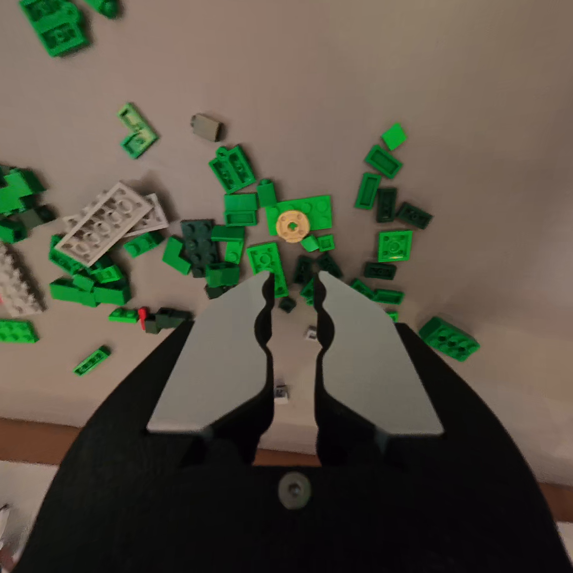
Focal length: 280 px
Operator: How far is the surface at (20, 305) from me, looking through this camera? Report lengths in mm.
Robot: Roughly 166mm
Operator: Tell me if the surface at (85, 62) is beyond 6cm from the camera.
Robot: Yep
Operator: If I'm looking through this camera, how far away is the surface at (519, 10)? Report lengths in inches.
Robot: Roughly 4.2in
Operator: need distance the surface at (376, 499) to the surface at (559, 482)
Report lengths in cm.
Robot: Roughly 35.1cm
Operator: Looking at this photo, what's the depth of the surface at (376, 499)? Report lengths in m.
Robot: Roughly 0.047m
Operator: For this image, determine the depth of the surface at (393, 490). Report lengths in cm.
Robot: Roughly 4.8cm
